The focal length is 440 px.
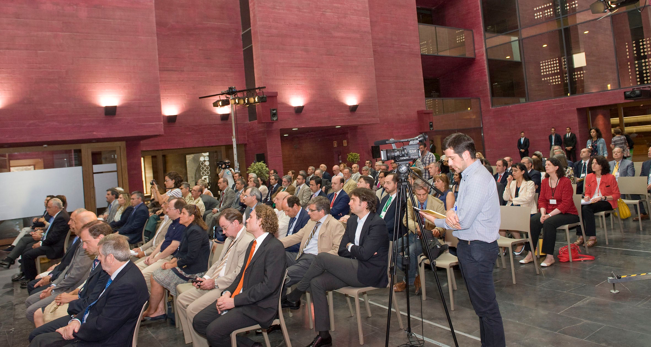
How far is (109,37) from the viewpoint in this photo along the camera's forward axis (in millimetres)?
9195

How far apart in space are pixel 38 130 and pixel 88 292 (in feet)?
22.1

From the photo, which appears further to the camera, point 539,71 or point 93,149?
point 539,71

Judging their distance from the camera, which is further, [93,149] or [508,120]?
[508,120]

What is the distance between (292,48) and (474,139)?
24.2 feet

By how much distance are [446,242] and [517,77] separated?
1211 cm

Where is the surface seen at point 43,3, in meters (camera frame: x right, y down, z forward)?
(-5.57, -3.36, 8.60)

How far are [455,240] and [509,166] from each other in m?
4.31

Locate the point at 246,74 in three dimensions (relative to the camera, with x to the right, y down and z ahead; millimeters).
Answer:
(-2367, -2962, 13055)

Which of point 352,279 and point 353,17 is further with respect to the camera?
point 353,17

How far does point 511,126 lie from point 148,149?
11.7 m

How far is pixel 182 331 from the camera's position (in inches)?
160

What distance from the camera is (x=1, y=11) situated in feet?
27.0

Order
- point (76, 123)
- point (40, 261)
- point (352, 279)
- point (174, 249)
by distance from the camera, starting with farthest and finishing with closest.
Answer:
point (76, 123), point (40, 261), point (174, 249), point (352, 279)

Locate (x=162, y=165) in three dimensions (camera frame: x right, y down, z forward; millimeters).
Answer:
(-4692, -242, 12555)

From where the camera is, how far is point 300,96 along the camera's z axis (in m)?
12.0

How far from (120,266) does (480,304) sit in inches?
90.4

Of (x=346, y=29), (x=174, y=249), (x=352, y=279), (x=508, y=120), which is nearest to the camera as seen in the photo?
(x=352, y=279)

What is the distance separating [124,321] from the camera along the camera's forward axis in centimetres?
268

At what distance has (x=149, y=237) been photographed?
6.07 m

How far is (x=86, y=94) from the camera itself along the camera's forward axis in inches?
352

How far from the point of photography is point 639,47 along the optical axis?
11.9 metres

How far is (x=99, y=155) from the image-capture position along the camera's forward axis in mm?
9891
